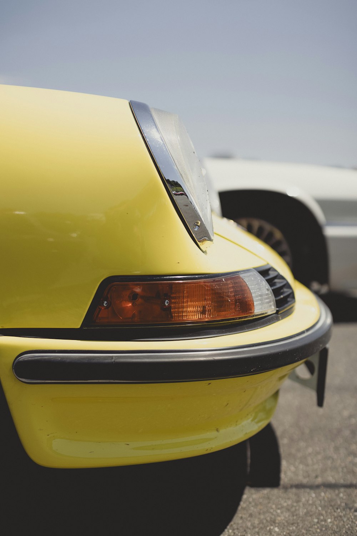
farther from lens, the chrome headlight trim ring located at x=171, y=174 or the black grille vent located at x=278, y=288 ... the black grille vent
